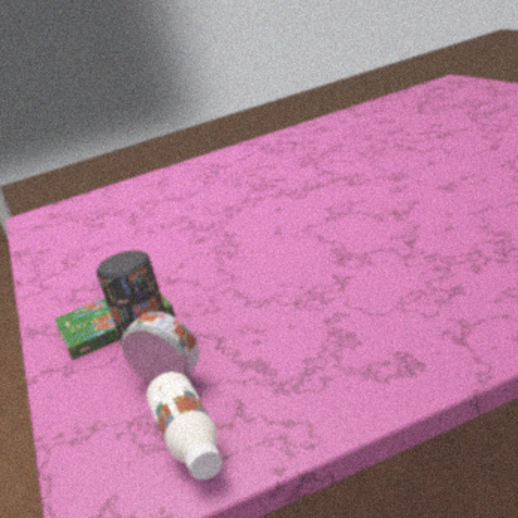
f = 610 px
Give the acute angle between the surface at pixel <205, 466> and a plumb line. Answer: 0°
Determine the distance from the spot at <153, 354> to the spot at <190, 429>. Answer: 13.6 centimetres
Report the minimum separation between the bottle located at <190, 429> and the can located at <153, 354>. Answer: 1.7 centimetres
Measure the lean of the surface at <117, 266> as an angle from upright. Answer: 88°
